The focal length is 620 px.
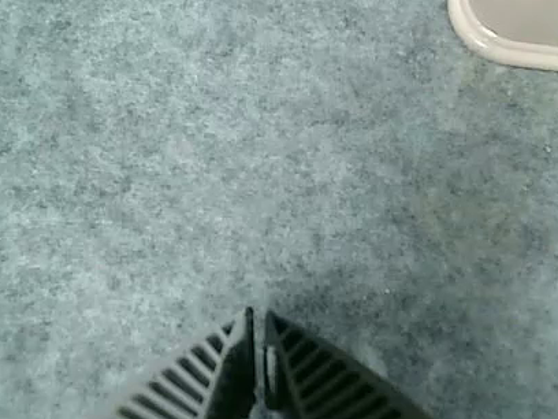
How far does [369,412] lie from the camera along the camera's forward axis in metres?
0.102

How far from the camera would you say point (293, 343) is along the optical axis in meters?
0.129

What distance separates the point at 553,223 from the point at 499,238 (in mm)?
14

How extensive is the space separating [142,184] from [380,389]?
0.258ft

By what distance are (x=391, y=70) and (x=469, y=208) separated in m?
0.041

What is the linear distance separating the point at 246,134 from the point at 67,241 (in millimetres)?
51

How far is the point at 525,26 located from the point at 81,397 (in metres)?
0.148

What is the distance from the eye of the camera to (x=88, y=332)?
151mm

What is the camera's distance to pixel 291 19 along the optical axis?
0.553 feet

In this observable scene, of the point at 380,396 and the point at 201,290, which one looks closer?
the point at 380,396

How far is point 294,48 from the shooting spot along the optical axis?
0.164 meters

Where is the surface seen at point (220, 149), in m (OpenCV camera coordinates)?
(-0.015, -0.015, 0.157)

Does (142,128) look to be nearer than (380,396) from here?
No

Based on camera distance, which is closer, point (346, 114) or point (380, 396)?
point (380, 396)

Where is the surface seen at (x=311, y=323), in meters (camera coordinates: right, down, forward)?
(0.008, 0.027, 0.149)

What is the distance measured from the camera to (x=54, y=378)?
0.150m

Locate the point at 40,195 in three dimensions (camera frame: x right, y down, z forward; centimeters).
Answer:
(-5.7, -0.3, 15.1)

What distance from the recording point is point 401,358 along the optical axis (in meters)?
0.150

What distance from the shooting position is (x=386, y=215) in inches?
6.16

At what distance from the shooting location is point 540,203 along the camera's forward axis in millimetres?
158

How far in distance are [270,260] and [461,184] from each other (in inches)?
2.07
